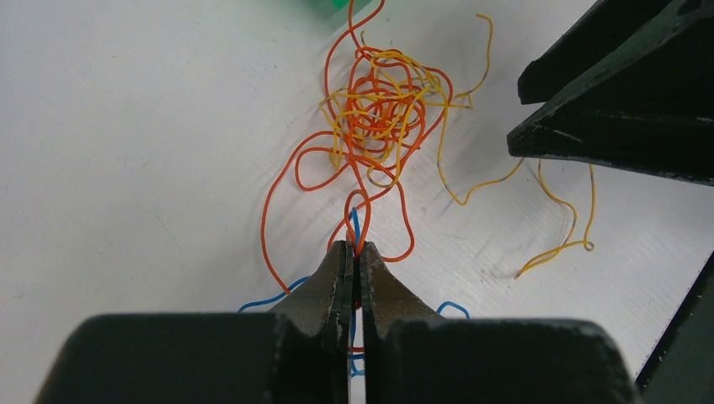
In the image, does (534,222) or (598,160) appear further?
(534,222)

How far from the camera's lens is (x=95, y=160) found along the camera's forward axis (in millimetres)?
205

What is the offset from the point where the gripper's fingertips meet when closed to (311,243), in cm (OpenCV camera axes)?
(-2.8, 0.4, 6.6)

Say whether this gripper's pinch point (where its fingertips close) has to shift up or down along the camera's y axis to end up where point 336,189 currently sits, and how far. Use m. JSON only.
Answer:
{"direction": "up", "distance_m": 0.027}

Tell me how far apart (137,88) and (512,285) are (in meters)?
0.257

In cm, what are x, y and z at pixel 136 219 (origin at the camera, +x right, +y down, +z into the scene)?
(-12.7, 0.8, 20.4)

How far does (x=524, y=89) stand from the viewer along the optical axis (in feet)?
0.671

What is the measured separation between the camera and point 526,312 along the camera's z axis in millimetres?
226

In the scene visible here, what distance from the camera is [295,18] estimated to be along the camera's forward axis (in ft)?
0.770

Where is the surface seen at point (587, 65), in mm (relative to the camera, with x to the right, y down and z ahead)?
(115, -71, 185)

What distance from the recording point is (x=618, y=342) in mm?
232

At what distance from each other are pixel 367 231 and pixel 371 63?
107mm

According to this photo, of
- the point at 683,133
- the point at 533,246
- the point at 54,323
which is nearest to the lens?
the point at 683,133

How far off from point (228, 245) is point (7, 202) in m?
0.119

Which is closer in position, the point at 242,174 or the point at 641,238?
the point at 242,174

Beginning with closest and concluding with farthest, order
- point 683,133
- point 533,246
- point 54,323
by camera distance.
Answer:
point 683,133
point 54,323
point 533,246

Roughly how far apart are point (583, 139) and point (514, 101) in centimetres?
10.5

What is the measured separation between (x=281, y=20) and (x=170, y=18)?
6.8 cm

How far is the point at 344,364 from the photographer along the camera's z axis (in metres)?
0.077

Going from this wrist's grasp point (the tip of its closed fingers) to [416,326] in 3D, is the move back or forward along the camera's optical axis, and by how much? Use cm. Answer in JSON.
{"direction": "back", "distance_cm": 11.5}

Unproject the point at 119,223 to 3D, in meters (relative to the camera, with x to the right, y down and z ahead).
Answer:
(-0.135, 0.010, 0.202)

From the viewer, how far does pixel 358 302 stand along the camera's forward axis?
0.386ft

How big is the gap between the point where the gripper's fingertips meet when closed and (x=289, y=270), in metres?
0.076

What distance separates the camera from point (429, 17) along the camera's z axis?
0.248 metres

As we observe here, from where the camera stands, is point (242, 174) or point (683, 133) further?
point (242, 174)

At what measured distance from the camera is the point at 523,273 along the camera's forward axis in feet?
0.754

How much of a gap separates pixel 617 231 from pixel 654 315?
0.059 meters
